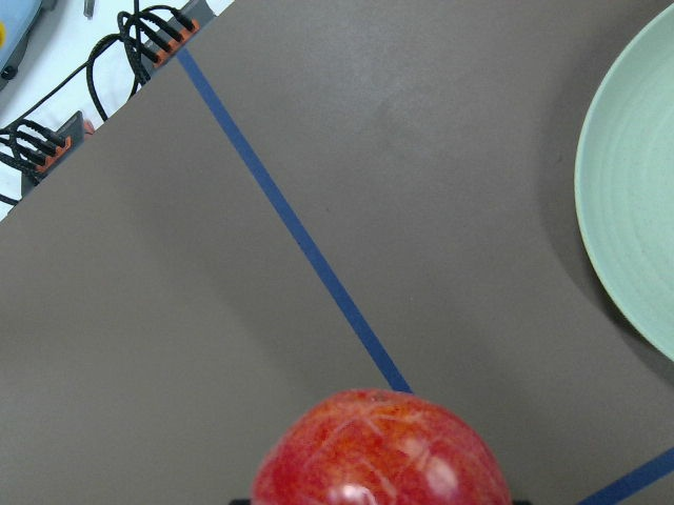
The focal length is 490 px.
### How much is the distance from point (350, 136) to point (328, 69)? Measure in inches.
Roughly 2.0 inches in a straight line.

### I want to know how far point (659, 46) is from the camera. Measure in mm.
Maybe 261 millimeters.

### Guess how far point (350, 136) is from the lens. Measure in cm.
Estimated at 32.6 centimeters.

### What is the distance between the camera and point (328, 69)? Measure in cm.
Around 33.4 centimeters.

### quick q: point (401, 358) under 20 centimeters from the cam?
No

